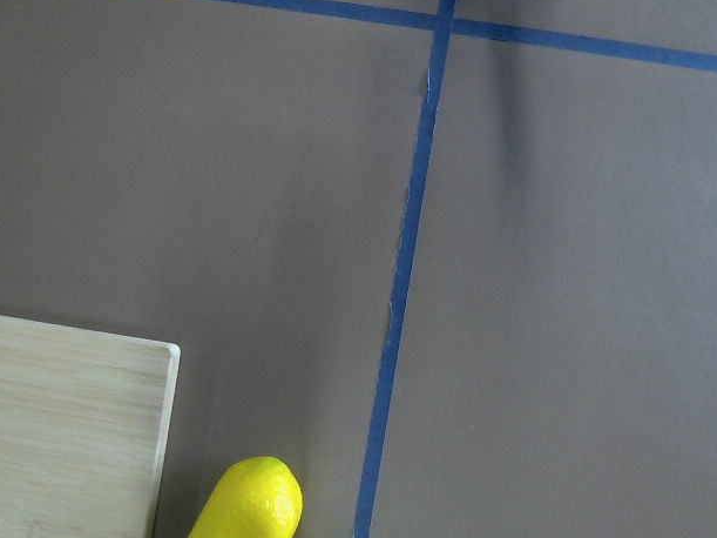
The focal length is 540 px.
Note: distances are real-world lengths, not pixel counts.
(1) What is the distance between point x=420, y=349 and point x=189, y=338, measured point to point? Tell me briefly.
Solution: It's about 14.6 centimetres.
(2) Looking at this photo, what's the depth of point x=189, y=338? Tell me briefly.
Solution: Close to 34.4 centimetres.
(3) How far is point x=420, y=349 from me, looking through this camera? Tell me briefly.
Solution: It's 34.1 centimetres away.
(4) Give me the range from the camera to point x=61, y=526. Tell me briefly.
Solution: Maybe 33.0 centimetres.
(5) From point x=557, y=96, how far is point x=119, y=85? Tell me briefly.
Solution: That's roughly 28.2 centimetres.
